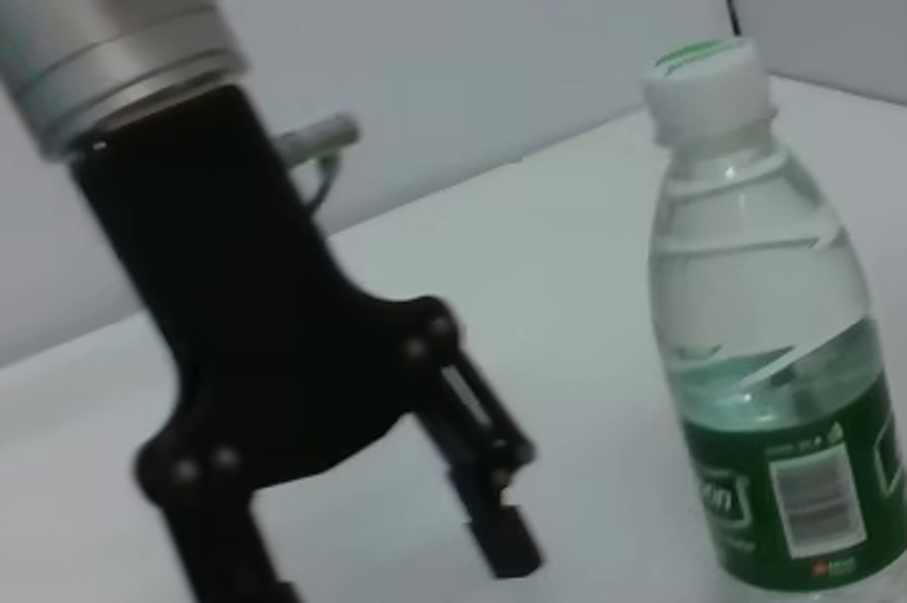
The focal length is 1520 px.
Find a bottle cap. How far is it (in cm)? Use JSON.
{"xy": [704, 89], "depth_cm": 38.4}
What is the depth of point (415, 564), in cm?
54.9
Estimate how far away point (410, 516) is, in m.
0.583
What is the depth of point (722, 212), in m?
0.398
